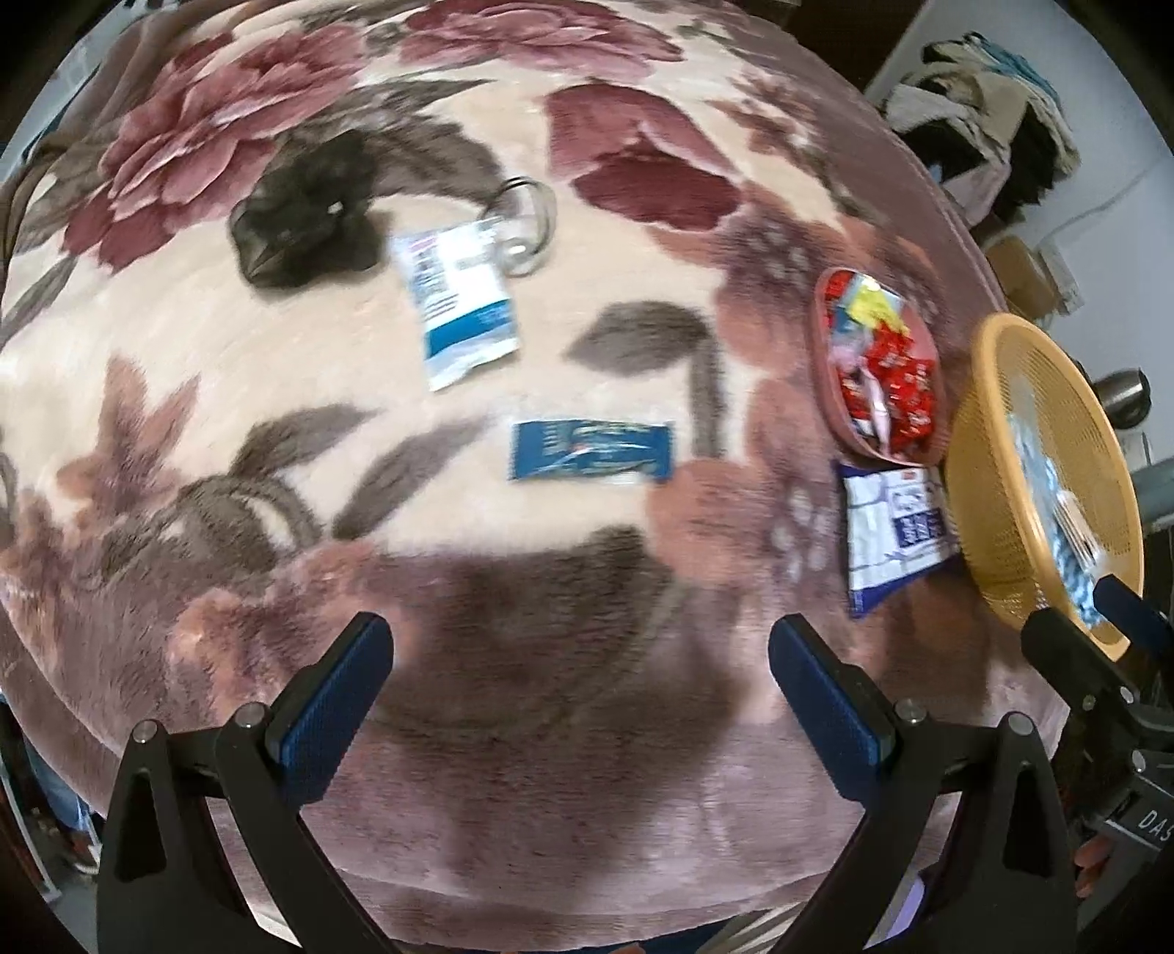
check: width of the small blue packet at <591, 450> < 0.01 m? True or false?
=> false
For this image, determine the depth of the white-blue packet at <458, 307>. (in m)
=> 0.209
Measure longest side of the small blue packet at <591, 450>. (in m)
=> 0.081
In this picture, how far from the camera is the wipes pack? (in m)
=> 0.228
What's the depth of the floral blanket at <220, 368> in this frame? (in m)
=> 0.207
